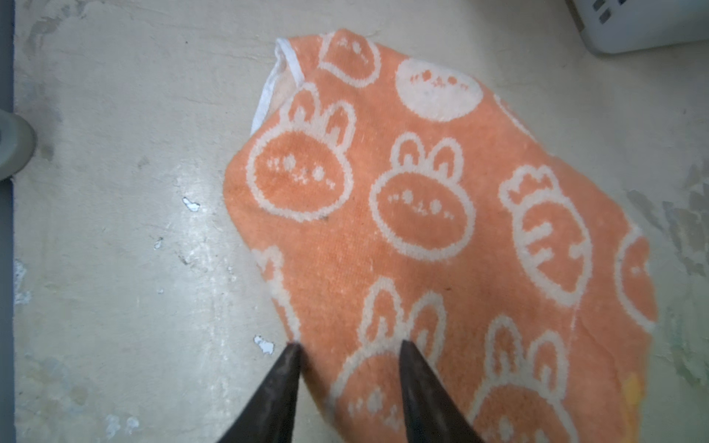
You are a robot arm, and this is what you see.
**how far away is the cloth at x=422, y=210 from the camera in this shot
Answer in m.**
~0.114 m.

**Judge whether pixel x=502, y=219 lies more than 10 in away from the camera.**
No.

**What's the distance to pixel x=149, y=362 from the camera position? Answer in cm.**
~11.9 cm.

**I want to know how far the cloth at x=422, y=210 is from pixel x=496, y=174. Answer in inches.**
~1.7 in.

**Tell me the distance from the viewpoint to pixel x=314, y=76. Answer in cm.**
~12.7 cm.

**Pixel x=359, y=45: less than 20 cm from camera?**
Yes.

